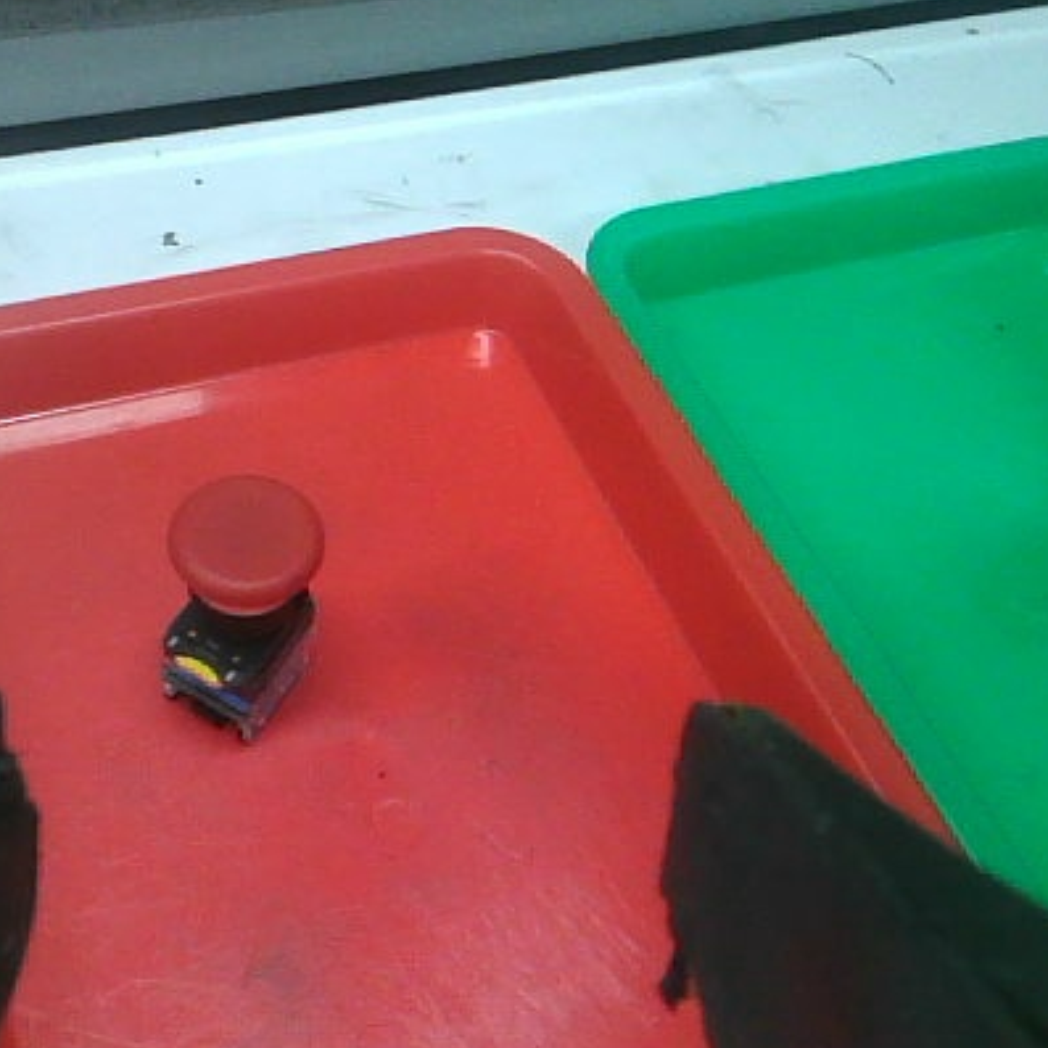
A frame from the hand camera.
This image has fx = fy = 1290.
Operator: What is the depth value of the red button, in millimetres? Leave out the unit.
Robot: 316
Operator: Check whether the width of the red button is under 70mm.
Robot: Yes
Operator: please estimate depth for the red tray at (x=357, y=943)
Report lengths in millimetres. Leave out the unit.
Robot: 331
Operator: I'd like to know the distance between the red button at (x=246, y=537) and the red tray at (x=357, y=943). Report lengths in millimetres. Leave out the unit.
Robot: 109
